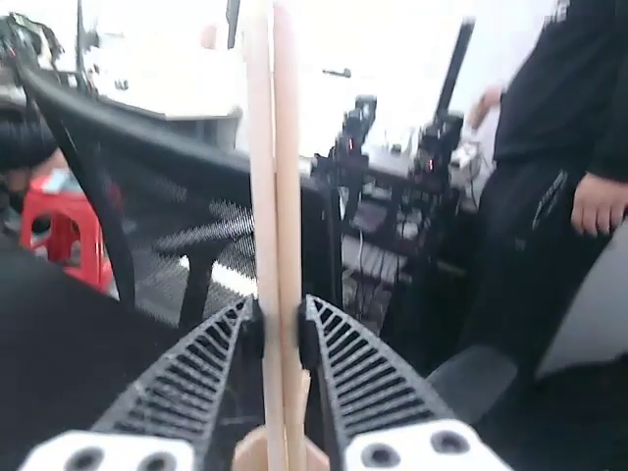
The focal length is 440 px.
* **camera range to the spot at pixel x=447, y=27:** 151.6 cm
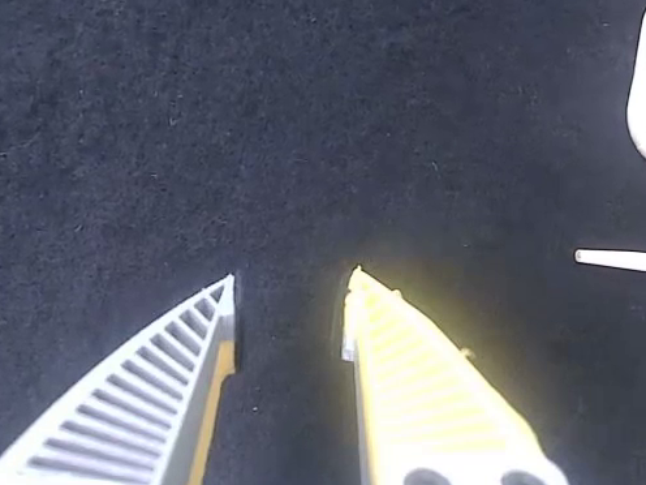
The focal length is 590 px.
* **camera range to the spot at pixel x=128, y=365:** 9.5 cm
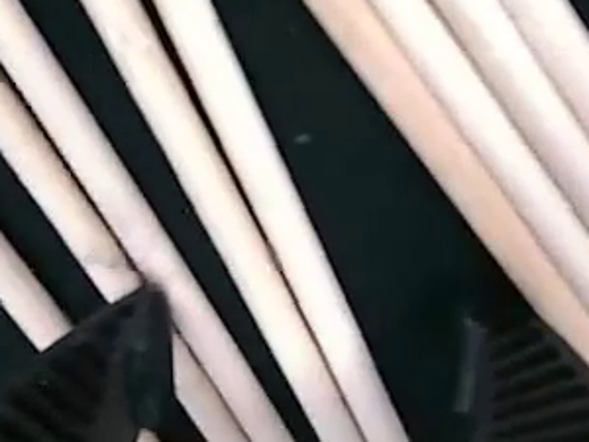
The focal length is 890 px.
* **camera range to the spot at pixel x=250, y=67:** 11.2 cm
